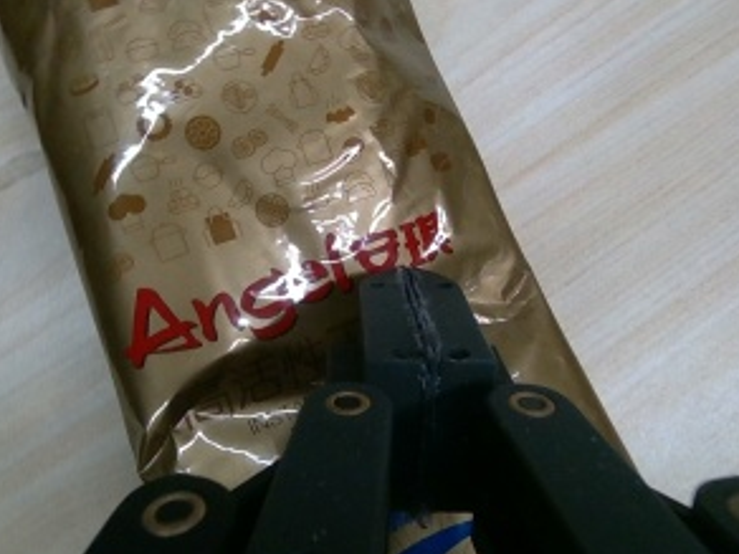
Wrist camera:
> Roughly how far is the point at 535,117 from the point at 661,211 in the actual scene?
a. 0.040 m
b. 0.011 m
c. 0.021 m
a.
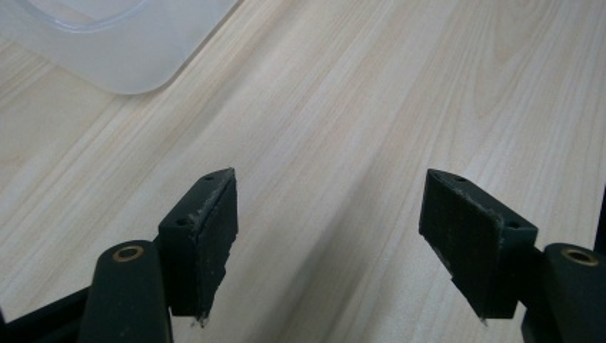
> Roughly how far is the point at 305,76 from the point at 287,215 in the actual scene?
a. 0.105 m
b. 0.052 m
c. 0.074 m
c.
